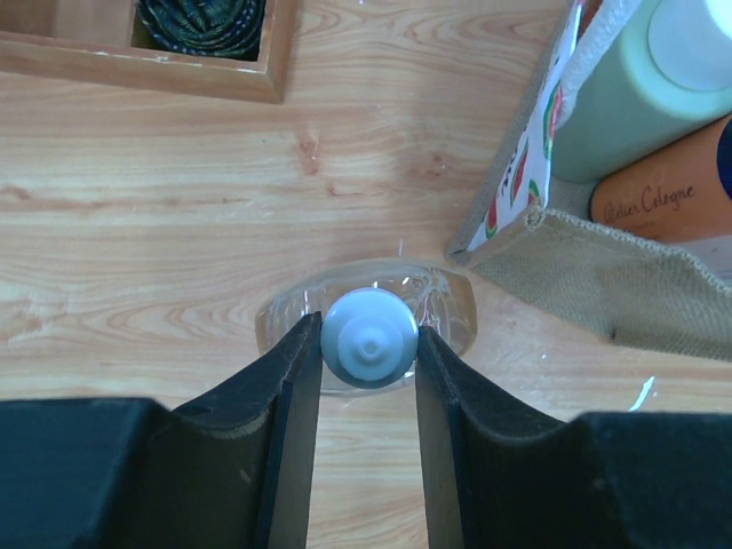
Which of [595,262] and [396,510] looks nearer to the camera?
[595,262]

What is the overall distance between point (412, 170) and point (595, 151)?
0.118m

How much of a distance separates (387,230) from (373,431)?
141mm

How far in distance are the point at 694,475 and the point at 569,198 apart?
31.0 centimetres

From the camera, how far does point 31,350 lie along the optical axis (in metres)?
0.317

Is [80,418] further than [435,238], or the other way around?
[435,238]

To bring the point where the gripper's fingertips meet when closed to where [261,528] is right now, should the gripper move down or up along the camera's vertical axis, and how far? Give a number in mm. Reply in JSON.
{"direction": "down", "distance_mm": 23}

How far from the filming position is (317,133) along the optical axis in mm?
319

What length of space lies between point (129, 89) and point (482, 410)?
35.1 centimetres

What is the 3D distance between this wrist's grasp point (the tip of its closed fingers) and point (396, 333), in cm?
2.2

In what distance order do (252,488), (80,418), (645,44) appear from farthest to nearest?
(645,44), (252,488), (80,418)

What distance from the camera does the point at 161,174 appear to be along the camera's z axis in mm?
320

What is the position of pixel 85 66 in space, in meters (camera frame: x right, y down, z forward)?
(-0.193, -0.142, 0.296)

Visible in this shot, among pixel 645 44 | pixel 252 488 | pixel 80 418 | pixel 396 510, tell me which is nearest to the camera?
pixel 80 418

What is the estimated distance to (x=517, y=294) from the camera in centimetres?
30.8

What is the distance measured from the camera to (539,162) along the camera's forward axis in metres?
0.173

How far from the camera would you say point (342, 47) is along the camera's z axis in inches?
12.63

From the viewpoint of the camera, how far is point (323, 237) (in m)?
0.317

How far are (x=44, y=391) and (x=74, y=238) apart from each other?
0.112 m

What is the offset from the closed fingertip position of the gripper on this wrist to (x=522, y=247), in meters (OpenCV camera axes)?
(0.072, -0.033, 0.063)

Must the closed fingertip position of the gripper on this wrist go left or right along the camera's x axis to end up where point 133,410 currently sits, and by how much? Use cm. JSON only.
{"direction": "left", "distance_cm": 1.9}

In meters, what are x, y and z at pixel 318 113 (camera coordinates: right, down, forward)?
(-0.039, -0.118, 0.320)

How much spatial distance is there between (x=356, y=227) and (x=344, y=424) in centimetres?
13.9

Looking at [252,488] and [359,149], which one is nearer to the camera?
[252,488]

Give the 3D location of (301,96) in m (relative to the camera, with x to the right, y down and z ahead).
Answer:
(-0.052, -0.131, 0.320)

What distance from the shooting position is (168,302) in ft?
1.040

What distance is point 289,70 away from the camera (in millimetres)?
321
